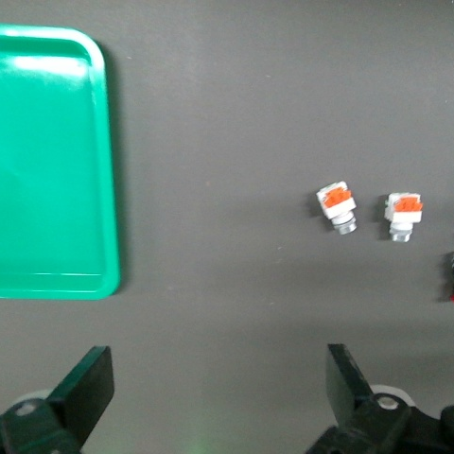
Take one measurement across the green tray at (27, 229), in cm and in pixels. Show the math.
Real size ≈ 33.4 cm
Edges: (28, 26), (28, 297)
Apparent size = 297 - 26 = 271 px
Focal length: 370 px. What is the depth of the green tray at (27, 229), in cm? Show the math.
Distance = focal length · real size / apparent size = 370 · 33.4 / 271 = 45.6 cm
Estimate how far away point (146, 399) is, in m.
0.58
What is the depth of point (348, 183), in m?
0.49
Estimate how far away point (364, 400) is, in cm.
11.1
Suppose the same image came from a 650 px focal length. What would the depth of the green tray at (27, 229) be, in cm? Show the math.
Distance = focal length · real size / apparent size = 650 · 33.4 / 271 = 80.1 cm
